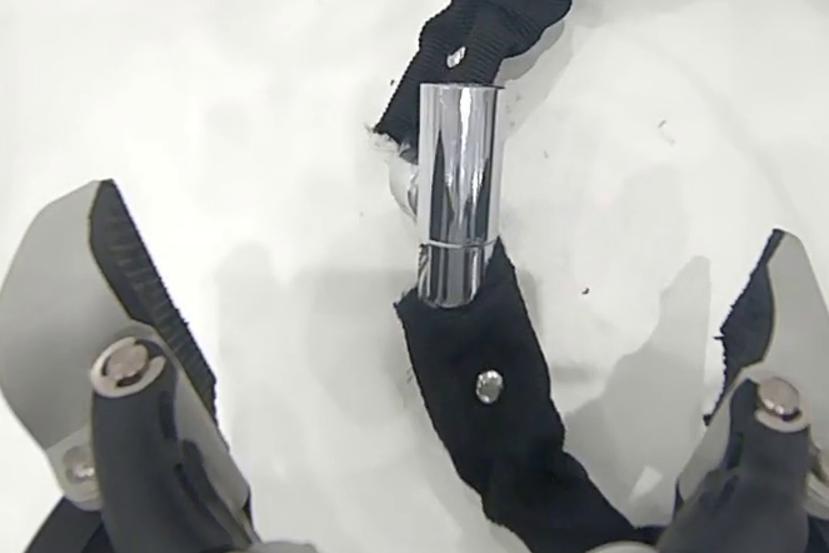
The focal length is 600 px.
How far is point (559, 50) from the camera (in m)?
0.169
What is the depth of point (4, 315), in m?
0.085
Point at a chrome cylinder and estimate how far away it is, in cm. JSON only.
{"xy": [455, 195], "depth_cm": 12.7}
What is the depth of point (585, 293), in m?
0.157
